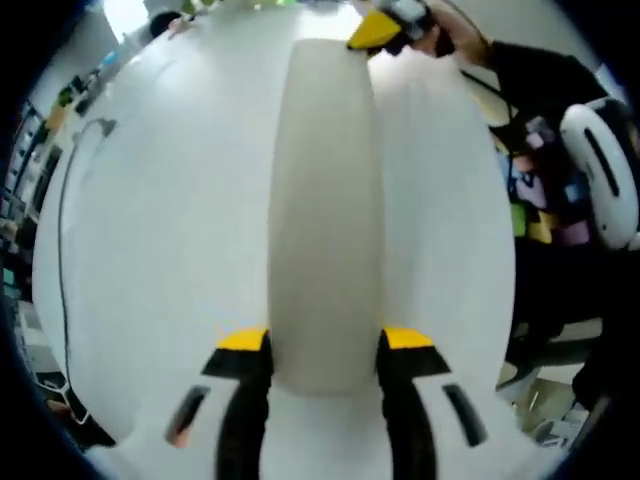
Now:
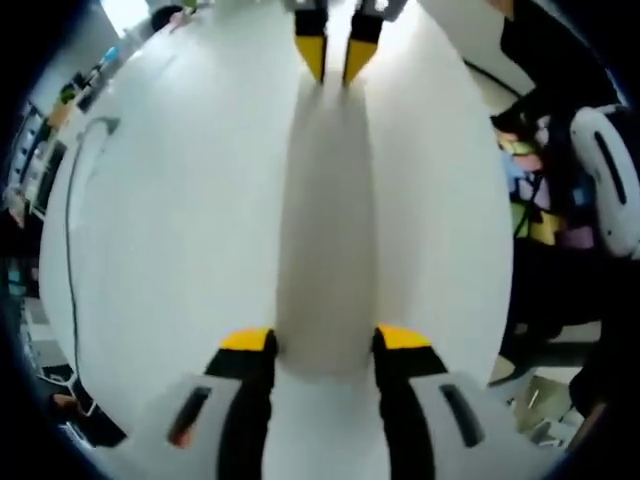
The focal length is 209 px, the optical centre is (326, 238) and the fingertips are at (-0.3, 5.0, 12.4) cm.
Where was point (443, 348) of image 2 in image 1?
[447, 349]
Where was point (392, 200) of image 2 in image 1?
[395, 201]
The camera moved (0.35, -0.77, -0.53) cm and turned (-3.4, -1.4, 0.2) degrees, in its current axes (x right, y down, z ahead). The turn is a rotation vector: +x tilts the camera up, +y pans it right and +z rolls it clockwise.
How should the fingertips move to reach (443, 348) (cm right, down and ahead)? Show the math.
In image 1: (447, 349)
Lens distortion: too large to triangulate
Depth by eye ≈ 13.0 cm
Right of the camera ≈ 9.3 cm
Down from the camera ≈ 8.7 cm
Offset = (right, down, depth) - fingertips = (9.3, 8.7, 13.0) - (-0.3, 5.0, 12.4) = (9.6, 3.7, 0.6) cm
Is that point where the fingertips would close? no
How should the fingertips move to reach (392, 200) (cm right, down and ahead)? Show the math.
In image 1: (395, 201)
Lens distortion: small
With the camera's turn undone = (395, 201) rotated by (3.4, 1.4, -0.2) degrees = (401, 187)
Parallax in y = 187 - 200 = -13 px
Pixels from centre = 187 - 238 = -51 px
Depth = (focal length · move down - pixels from centre · move ahead) / parallax = (209 · (-0.77) - (-51) · (-0.53)) / (-13) = (-160.93 - 27.03) / (-13) = -187.96 / (-13) = 14.5 cm
Right of the camera ≈ 4.8 cm
Down from the camera ≈ -2.8 cm
Offset = (right, down, depth) - fingertips = (4.8, -2.8, 14.5) - (-0.3, 5.0, 12.4) = (5.1, -7.8, 2.1) cm
Is that point where the fingertips would close? no
